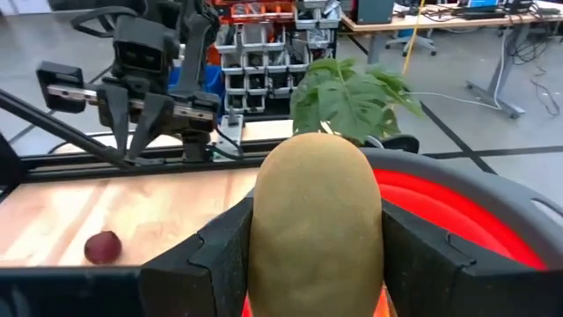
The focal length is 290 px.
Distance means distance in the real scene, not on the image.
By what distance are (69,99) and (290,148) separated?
320 mm

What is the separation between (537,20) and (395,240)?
2.702 metres

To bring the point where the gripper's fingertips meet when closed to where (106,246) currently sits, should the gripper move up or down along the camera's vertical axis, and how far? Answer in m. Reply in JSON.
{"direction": "down", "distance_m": 0.103}

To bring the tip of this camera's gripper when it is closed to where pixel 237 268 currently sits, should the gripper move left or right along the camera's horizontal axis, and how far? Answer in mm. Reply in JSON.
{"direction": "left", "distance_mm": 23}

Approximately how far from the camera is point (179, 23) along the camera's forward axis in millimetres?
399

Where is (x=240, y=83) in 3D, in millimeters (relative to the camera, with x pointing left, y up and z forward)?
(320, 586, 2166)

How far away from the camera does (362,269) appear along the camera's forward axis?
8.5cm

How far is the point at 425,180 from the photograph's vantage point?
227 mm

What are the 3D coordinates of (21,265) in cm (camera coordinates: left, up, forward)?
(38.5, -15.6, 41.3)

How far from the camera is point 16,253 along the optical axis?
43.0 cm

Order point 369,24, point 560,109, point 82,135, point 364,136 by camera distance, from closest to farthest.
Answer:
1. point 364,136
2. point 82,135
3. point 369,24
4. point 560,109

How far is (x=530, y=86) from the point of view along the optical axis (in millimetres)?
2810

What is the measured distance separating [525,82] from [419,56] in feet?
3.857

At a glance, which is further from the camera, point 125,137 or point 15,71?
point 15,71

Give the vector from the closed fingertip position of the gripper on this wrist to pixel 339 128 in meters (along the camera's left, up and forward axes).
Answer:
(-0.061, 0.058, 0.244)

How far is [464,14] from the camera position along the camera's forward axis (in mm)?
2010

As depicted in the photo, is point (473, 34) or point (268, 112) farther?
point (473, 34)

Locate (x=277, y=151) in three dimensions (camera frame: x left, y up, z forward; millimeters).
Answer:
(2, 3, 98)

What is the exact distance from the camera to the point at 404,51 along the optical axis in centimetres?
362.3

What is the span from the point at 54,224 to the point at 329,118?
0.486 m

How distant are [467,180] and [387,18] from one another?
6.562 ft

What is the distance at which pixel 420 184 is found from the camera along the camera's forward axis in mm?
228

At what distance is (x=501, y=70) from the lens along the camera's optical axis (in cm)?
235.4

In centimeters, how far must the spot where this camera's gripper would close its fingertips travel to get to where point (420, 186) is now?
15.7

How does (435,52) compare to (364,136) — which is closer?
(364,136)

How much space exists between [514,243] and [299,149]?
17.7 cm

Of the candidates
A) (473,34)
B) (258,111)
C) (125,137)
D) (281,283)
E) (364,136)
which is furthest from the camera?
(473,34)
